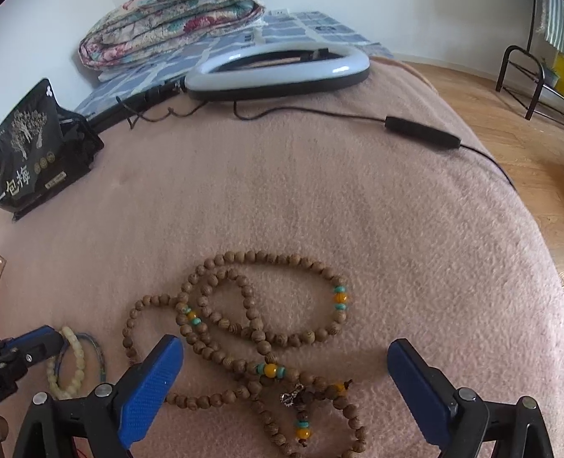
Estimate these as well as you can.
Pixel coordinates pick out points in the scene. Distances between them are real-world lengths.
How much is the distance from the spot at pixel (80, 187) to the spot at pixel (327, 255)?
Just about 0.302 metres.
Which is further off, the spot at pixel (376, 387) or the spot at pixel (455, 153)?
The spot at pixel (455, 153) is deeper.
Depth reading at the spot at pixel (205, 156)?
Somewhere near 0.219 metres.
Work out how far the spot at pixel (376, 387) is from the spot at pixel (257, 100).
They're about 0.289 metres apart.
